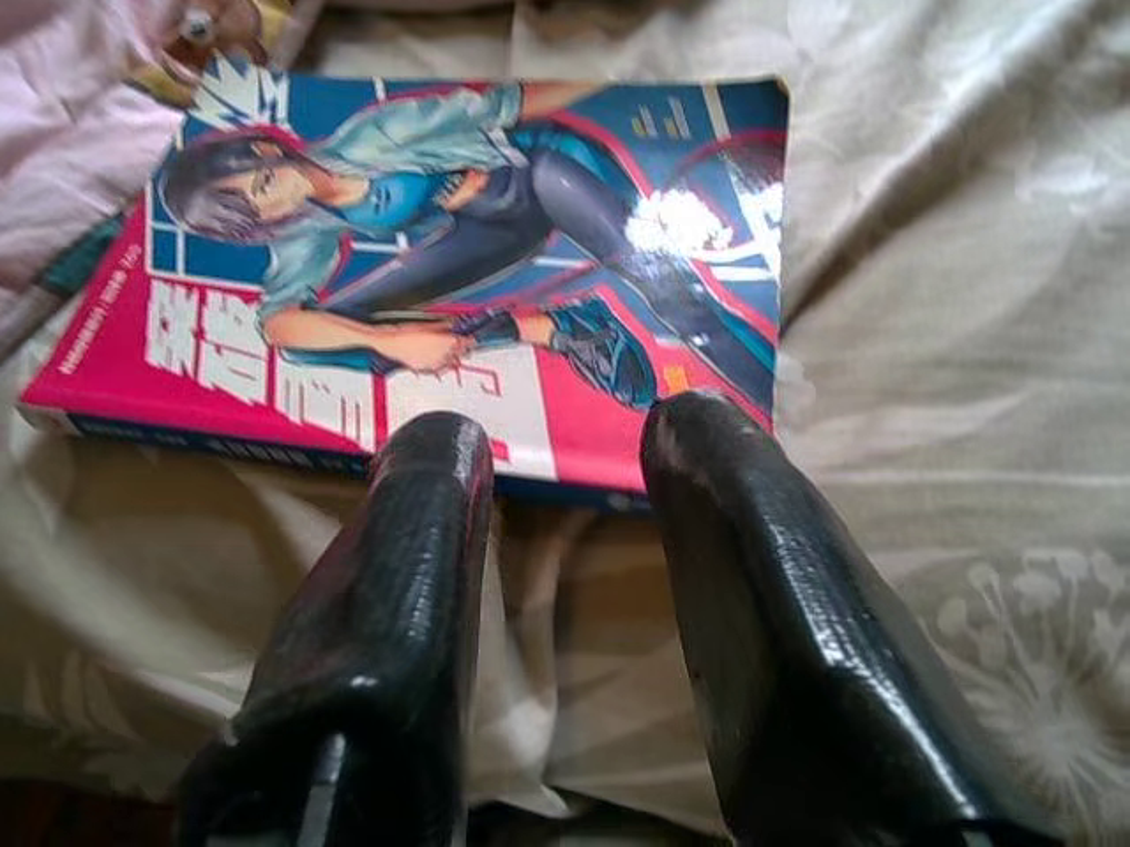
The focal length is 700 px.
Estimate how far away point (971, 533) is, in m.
0.18
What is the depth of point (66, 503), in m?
0.21
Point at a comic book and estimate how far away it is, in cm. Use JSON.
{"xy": [350, 256], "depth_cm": 22.6}
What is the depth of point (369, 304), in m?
0.22
